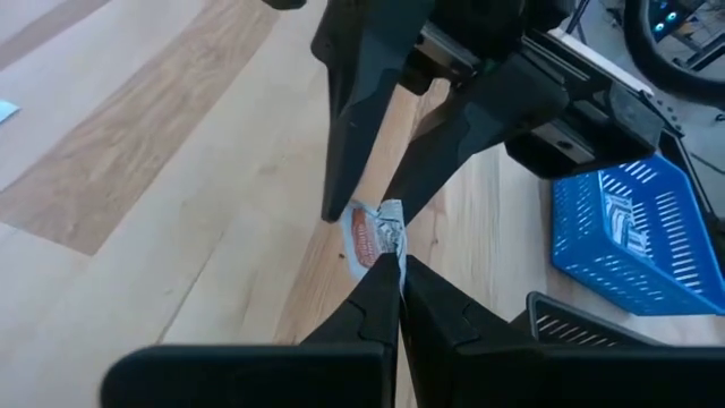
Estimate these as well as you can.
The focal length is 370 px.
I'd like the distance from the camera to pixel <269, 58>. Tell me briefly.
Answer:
Measured from the camera, pixel <269, 58> is 0.270 m away.
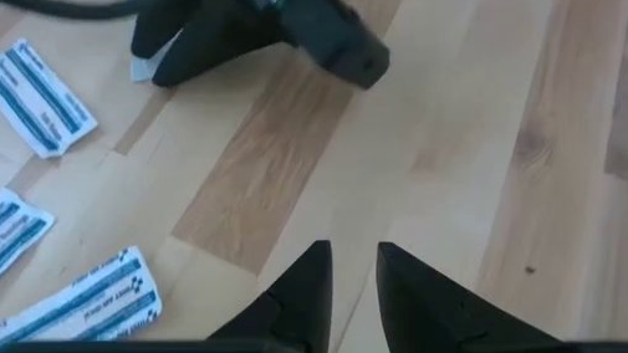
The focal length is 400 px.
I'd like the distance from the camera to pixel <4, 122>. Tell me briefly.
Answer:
Measured from the camera, pixel <4, 122> is 0.214 m away.
